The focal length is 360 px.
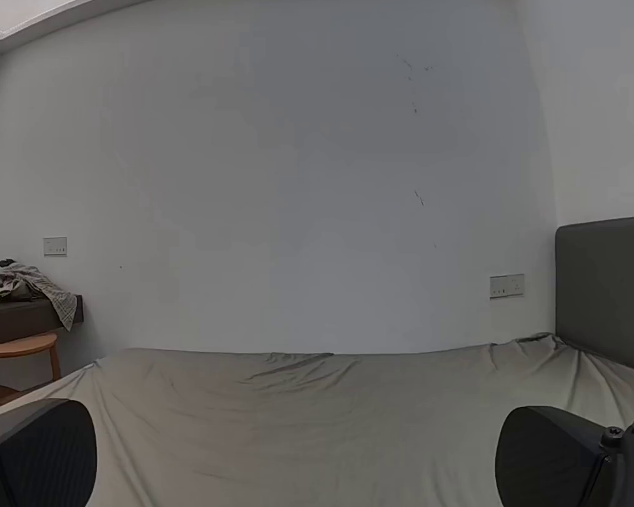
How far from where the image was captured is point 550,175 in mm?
1440

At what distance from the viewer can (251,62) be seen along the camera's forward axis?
1.498m

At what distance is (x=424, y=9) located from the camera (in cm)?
146.0

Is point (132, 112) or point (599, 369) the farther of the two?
point (132, 112)

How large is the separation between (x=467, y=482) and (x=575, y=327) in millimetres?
1036

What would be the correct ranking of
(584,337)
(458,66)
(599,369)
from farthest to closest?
(458,66)
(584,337)
(599,369)

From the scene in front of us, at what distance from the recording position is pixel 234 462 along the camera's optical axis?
68.5 cm

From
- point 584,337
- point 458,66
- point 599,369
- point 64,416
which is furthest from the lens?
point 458,66

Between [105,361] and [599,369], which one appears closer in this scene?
[599,369]

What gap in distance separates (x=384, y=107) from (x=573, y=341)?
1.316 metres

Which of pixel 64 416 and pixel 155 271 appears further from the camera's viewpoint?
pixel 155 271

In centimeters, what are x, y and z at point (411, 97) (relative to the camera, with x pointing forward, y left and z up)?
(146.9, -43.2, 69.9)

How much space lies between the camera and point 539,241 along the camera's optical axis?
144.6cm

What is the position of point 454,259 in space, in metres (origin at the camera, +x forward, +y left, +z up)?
(1.468, -0.596, -0.030)

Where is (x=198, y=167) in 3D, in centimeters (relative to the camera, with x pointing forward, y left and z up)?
(151.4, 53.5, 38.7)

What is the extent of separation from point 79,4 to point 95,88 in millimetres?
590

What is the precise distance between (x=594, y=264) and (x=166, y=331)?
6.034 feet

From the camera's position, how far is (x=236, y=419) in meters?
0.896

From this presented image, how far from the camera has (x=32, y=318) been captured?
1.197 m

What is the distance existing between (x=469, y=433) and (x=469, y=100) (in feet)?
4.529

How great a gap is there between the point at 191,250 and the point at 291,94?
841mm

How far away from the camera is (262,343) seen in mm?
1513

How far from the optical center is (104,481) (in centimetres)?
54.2
